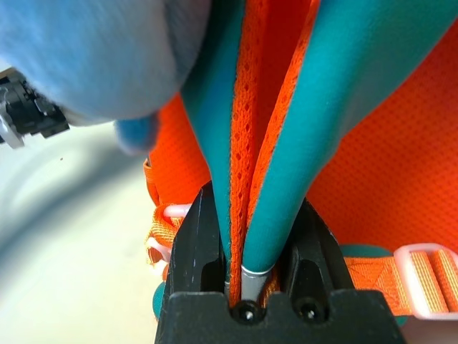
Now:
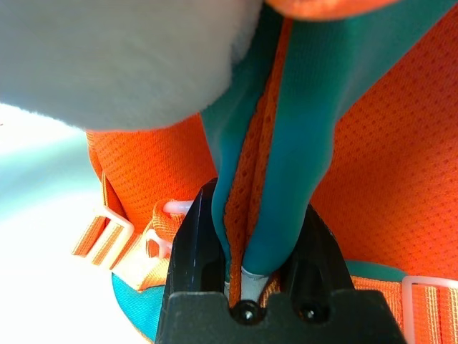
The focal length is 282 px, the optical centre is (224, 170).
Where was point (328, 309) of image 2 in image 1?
on the gripper
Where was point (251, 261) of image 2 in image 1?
moved
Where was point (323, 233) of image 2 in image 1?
on the gripper
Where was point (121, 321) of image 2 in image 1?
hidden
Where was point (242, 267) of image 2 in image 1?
moved
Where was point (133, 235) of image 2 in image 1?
hidden
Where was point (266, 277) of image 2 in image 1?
moved
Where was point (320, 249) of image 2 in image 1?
on the gripper
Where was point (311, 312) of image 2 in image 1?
on the gripper
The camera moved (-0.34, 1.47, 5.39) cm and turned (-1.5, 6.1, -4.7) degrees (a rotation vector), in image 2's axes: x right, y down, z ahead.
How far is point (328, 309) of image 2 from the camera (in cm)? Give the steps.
In image 1: it moves with the camera, so can't triangulate
Depth by eye ≈ 6.2 cm
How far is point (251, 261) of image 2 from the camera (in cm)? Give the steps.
In image 1: it moved, so can't triangulate
Depth by eye ≈ 8.4 cm
